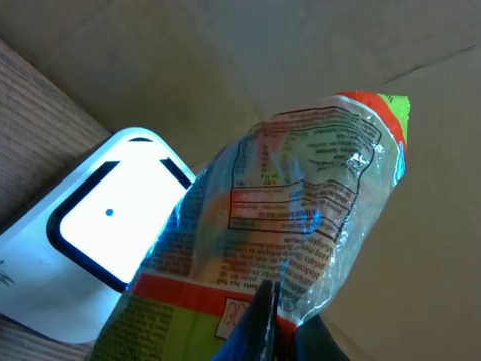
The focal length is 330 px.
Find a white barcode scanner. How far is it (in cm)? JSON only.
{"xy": [50, 274], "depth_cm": 17.3}
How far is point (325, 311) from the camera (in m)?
0.540
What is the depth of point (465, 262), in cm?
39.0
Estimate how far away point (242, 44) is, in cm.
23.4
